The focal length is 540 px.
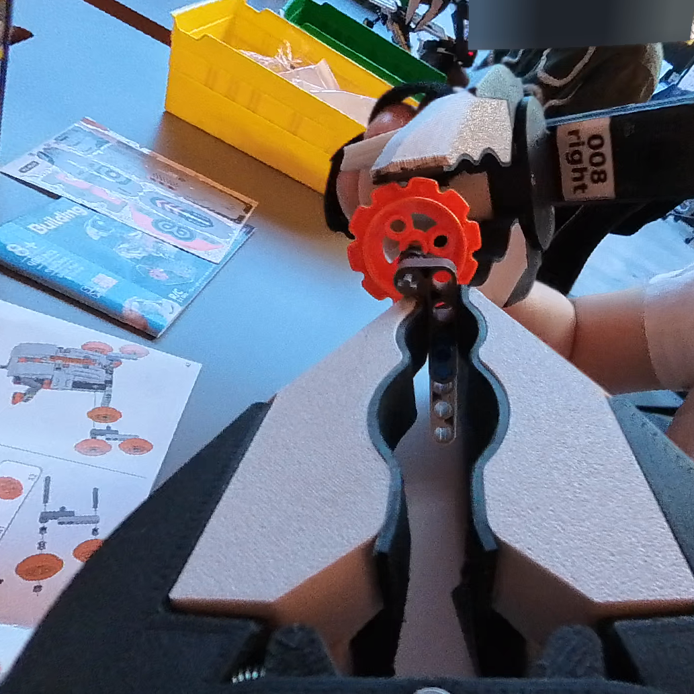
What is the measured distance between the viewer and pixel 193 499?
0.273 feet

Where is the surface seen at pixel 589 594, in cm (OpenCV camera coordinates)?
(2.9, 3.0, 6.0)

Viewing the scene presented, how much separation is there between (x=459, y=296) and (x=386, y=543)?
73 mm

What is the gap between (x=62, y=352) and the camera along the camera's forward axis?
0.374 metres

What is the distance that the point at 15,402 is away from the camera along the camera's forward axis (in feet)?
1.113

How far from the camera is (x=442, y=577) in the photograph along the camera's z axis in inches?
14.17

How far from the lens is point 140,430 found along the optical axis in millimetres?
355

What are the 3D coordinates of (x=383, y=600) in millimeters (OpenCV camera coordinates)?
(6, 37, 79)

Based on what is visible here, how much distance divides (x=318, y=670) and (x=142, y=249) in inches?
17.67

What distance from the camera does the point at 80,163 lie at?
0.514 meters

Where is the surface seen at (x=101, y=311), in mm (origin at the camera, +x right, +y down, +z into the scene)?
(-159, -24, 408)

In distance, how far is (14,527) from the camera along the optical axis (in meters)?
0.289

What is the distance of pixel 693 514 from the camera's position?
0.066 m

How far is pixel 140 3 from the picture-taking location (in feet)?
2.781
